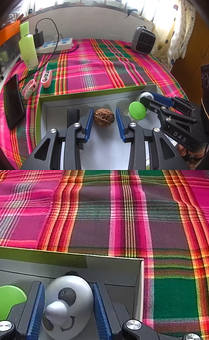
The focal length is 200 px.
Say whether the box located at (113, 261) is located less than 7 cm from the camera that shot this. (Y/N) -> N
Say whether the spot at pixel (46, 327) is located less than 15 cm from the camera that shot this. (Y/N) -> Y
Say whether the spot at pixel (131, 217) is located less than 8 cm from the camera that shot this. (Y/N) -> N
